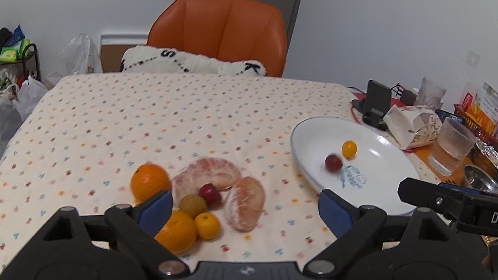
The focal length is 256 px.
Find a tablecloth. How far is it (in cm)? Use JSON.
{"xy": [146, 123], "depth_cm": 36.4}
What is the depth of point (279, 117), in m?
0.448
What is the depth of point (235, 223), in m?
0.235
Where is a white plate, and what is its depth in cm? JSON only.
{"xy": [383, 143], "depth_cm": 38.4}
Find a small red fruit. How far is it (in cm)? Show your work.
Position in the image: (210, 194)
Opposite edges: (203, 185), (218, 205)
Apparent size = √((218 − 203)² + (205 − 185)²) = 25 px
Real size ≈ 2.5 cm
Depth = focal length × real size / apparent size = 256 × 2.5 / 25 = 25.6 cm
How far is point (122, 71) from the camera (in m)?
0.742
